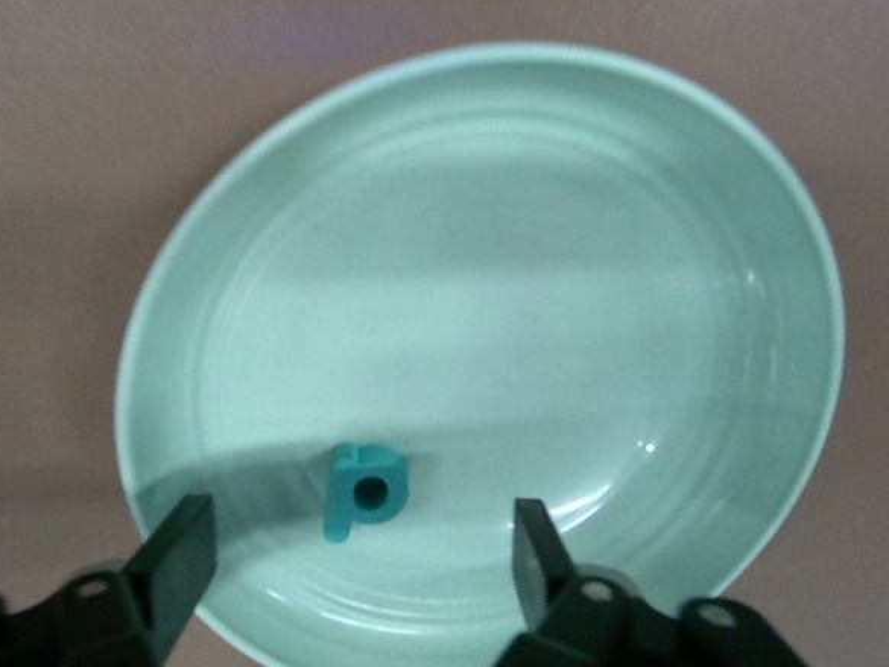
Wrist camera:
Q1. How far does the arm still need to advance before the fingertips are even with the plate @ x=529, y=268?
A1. 0.9 centimeters

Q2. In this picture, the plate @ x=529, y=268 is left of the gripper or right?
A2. right

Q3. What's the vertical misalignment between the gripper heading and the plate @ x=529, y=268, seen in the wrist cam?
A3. 6.9 centimeters up

